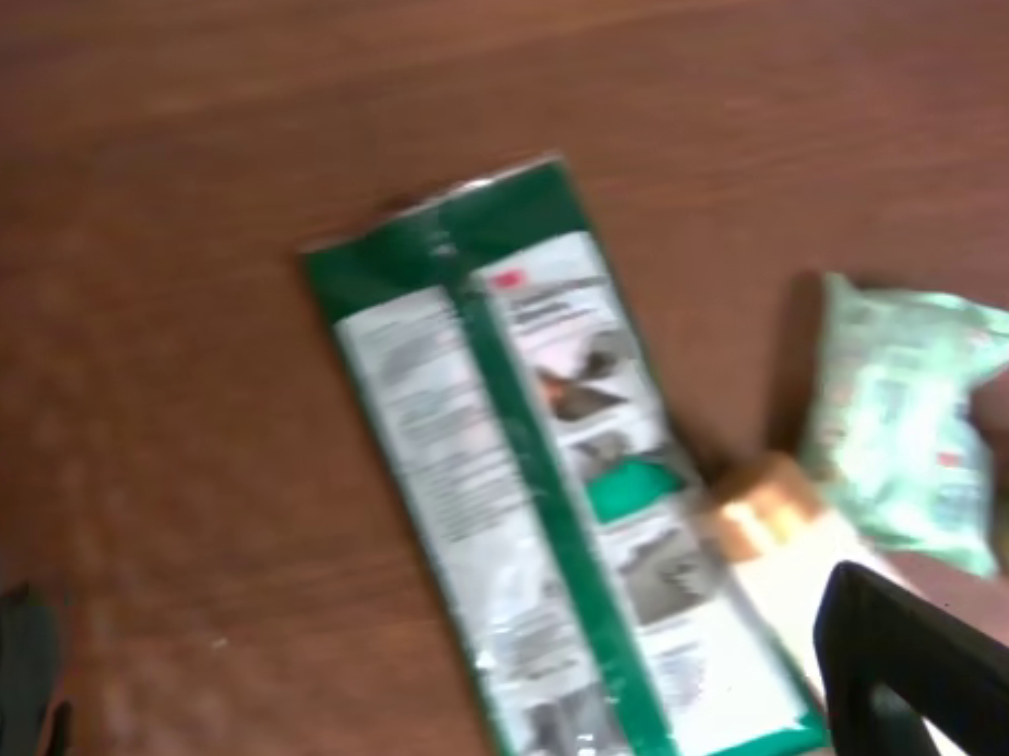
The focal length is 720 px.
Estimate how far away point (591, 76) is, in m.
0.376
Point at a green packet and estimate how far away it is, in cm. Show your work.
Location: (624, 662)
Endpoints: (430, 559), (680, 449)
Apparent size = √((680 − 430)² + (559 − 449)²) = 273 px
Actual size ≈ 12.7 cm
Depth = focal length × actual size / apparent size = 720 × 12.7 / 273 = 33.5 cm
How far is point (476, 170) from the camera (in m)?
0.372
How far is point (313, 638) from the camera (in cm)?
34.2
